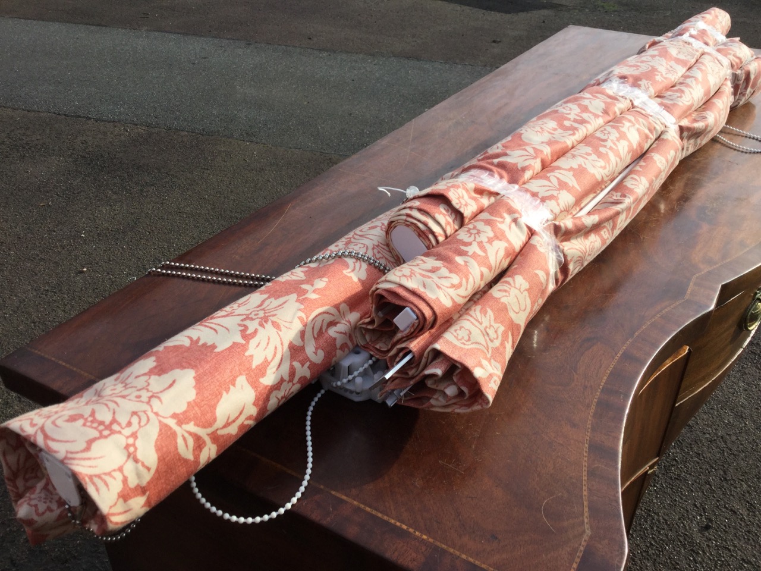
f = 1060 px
Please tell me the depth of the chain loop at 257,277 as seen from the camera.

approx. 42.2 in

